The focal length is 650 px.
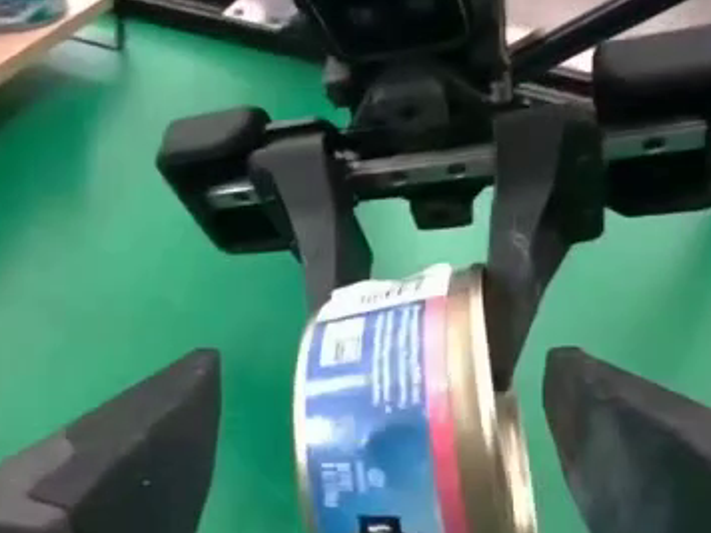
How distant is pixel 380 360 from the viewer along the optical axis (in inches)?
5.42

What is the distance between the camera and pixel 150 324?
303 mm

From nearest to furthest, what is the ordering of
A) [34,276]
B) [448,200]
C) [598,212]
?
[598,212], [448,200], [34,276]

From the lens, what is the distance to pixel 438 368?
13.2 centimetres

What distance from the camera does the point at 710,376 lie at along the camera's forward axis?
1.108 feet

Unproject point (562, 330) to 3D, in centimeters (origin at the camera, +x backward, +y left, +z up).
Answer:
(-34.5, -10.8, -3.3)

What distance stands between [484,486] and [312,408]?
3.9 centimetres

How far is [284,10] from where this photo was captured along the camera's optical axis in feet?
1.756

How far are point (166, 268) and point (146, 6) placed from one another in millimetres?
302

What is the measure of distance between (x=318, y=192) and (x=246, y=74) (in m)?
0.320

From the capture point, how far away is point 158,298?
1.038 ft

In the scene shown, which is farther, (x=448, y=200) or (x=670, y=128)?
(x=448, y=200)

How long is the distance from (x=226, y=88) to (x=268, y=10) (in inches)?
4.11

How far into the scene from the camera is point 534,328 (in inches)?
13.48

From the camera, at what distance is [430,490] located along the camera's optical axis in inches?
5.06

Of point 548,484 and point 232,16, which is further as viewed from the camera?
point 232,16

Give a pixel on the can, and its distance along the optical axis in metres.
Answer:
(412, 446), 0.130 metres

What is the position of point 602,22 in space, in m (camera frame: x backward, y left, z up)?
(-0.455, -0.171, 0.170)
